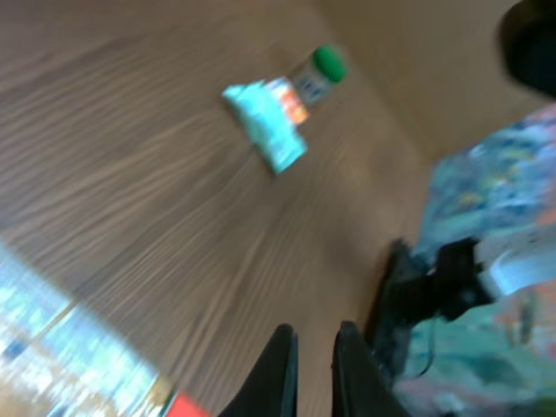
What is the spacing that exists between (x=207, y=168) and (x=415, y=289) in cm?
32.2

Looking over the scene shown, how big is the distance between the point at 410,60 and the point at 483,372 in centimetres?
111.3

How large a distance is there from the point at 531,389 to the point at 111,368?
1.46m

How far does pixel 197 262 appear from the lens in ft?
1.28

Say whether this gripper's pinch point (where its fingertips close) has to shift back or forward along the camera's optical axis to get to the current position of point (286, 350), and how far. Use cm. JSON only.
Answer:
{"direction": "back", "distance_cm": 1.9}

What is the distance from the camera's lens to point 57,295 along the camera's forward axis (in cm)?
27.2

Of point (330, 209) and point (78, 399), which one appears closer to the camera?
point (78, 399)

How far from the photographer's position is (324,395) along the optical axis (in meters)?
0.42

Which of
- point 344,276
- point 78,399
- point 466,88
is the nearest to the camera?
point 78,399

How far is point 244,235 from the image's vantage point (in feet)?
1.47

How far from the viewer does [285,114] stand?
0.56 meters

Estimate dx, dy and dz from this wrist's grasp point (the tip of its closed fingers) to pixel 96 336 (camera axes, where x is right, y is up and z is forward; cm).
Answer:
(-13.5, -5.7, 18.2)

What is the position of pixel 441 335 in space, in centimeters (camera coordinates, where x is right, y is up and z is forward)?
(58.3, -45.2, 129.0)

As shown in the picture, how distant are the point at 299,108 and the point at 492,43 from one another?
1.685ft

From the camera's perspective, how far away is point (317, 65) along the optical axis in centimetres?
61.5

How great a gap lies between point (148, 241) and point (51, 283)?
0.326ft

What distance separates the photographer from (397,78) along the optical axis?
2.971 ft

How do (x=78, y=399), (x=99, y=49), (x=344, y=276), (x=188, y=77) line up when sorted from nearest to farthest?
(x=78, y=399) < (x=99, y=49) < (x=188, y=77) < (x=344, y=276)

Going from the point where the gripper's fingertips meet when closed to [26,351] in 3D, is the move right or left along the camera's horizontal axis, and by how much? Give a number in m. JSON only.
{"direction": "left", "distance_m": 0.164}

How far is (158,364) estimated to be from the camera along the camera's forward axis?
32.5cm

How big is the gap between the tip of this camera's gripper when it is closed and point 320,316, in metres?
0.39

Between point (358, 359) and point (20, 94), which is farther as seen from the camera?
point (20, 94)

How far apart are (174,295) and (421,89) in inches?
31.12

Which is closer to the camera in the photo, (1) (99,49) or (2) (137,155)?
(2) (137,155)

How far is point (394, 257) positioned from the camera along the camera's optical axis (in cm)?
62.0

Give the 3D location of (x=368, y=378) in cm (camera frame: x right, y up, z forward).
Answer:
(1.6, -2.9, 6.4)

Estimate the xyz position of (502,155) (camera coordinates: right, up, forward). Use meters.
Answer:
(0.563, 0.133, 0.898)
